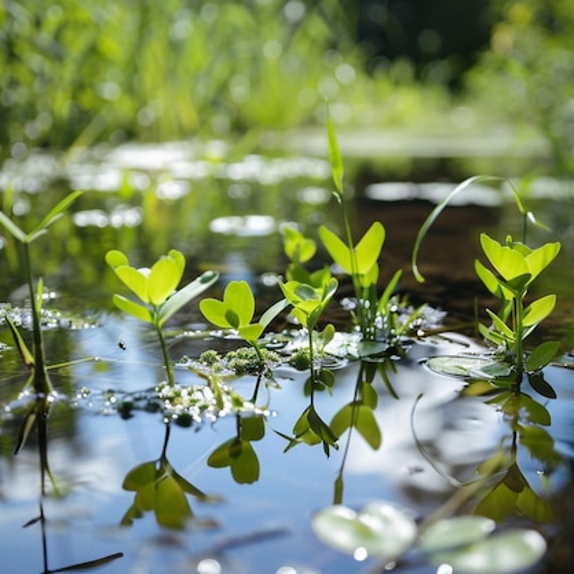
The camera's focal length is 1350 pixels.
I'd like to know the width of the plant stem near 36,329.
0.4 cm.
What's the span of the plant stem near 36,329 along its longest direction?
A) 6.1 cm B) 9.4 cm
A
Tell me how wide the thin green stem near 519,337 is.
0.3 cm.
